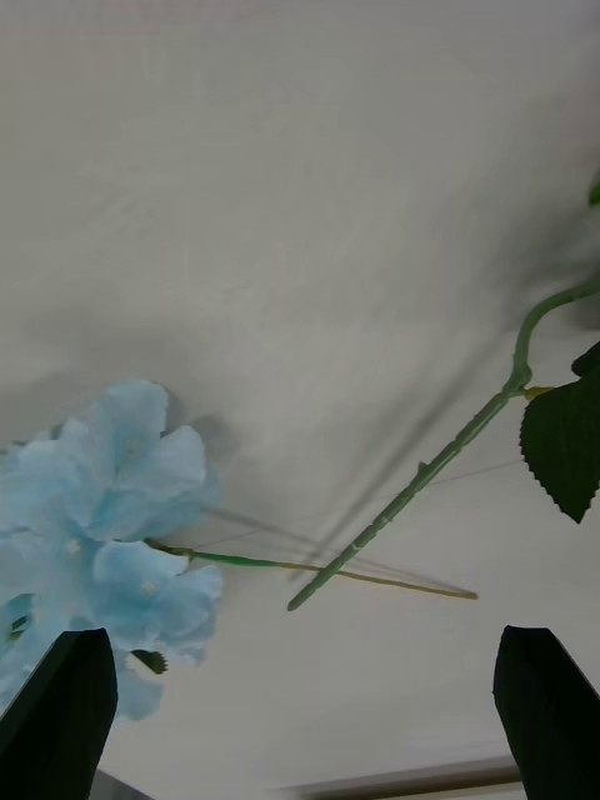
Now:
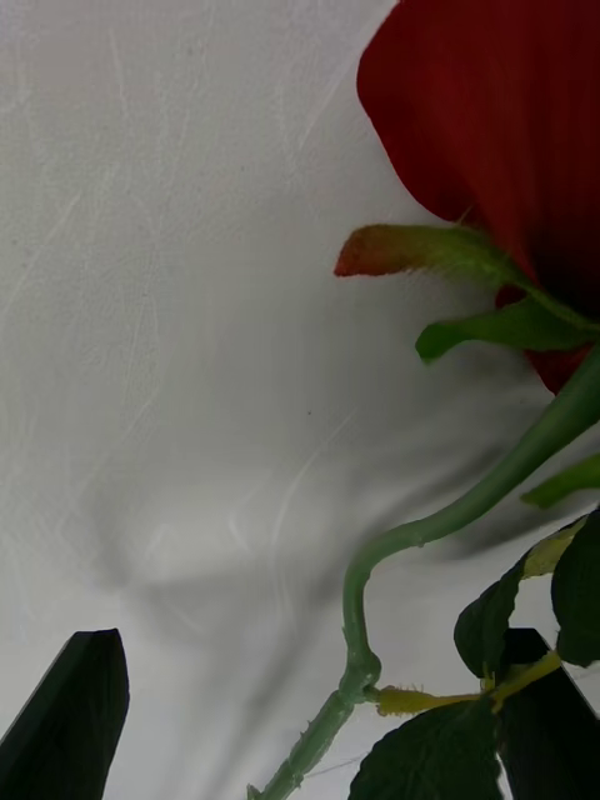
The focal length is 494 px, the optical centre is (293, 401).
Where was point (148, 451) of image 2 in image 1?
[423, 240]
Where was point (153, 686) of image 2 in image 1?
[367, 401]
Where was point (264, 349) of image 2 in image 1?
[507, 184]
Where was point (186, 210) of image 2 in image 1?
[495, 98]
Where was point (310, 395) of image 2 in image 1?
[523, 215]
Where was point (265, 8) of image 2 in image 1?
out of view
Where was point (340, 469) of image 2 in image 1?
[524, 265]
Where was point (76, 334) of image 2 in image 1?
[411, 163]
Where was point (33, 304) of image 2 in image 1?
[395, 143]
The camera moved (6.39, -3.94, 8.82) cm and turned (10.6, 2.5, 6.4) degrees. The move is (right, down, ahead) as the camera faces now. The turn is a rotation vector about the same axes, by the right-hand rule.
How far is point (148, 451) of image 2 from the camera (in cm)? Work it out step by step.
Same point in image 1: (423, 240)
Lens distortion: small
Without the rotation = (423, 240) rotated by (-10.6, -2.5, -6.4) degrees = (382, 326)
Shift in x = 382 - 148 = 234 px
Pixels from centre = 382 - 293 = 89 px
Depth = (focal length * move right - pixels from centre * move ahead) / shift = (494 * 6.39 - 89 * 8.82) / 234 = (3156.66 - 784.98) / 234 = 2371.68 / 234 = 10.1 cm
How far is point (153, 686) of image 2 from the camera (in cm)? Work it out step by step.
Same point in image 1: (367, 401)
Lens distortion: small
Without the rotation = (367, 401) rotated by (-10.6, -2.5, -6.4) degrees = (351, 486)
Shift in y = 486 - 686 = -200 px
Pixels from centre = 486 - 401 = 85 px
Depth = (focal length * move down - pixels from centre * move ahead) / shift = (494 * (-3.94) - 85 * 8.82) / (-200) = (-1946.36 - 749.7) / (-200) = -2696.06 / (-200) = 13.5 cm
